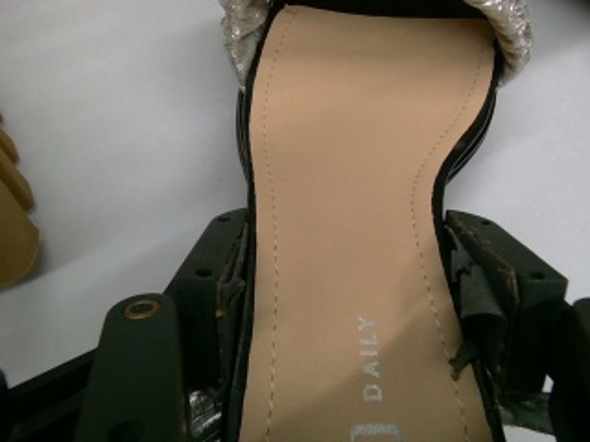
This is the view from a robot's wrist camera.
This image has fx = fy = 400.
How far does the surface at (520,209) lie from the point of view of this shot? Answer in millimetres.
149
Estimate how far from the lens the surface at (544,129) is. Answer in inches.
6.3
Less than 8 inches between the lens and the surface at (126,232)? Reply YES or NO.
YES.
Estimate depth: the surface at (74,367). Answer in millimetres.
67
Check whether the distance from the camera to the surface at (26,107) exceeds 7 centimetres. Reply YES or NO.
YES.
